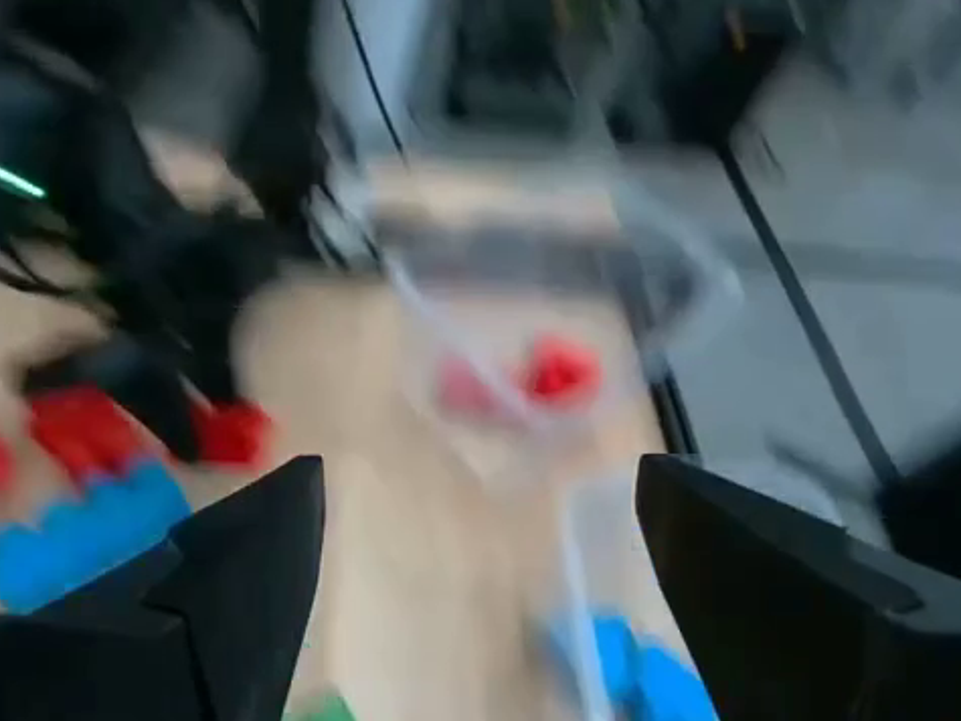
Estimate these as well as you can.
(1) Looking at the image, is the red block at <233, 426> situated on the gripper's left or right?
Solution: left
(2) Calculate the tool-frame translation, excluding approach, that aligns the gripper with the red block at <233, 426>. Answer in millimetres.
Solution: left: 138 mm, down: 131 mm
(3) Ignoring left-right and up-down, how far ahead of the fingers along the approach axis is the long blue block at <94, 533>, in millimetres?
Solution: 281 mm
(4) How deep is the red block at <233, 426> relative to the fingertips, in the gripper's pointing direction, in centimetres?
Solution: 28.9 cm
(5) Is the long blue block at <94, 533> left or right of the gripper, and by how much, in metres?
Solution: left: 0.241 m
